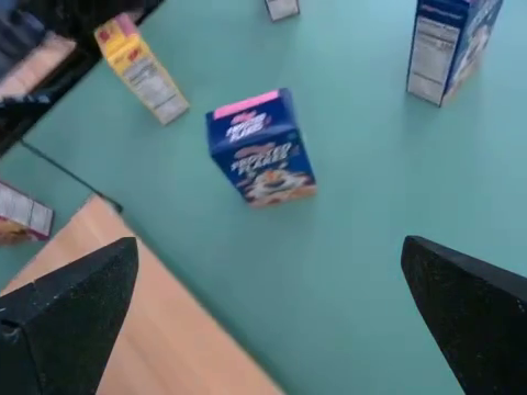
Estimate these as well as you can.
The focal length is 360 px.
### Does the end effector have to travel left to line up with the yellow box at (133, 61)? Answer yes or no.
yes

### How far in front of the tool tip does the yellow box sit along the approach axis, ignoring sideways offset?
32.9 cm.

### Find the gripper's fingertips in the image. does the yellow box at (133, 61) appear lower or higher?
In the image, the yellow box at (133, 61) appears higher than the gripper's fingertips.

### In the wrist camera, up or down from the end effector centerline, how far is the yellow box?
Around 5.7 cm up, I think.

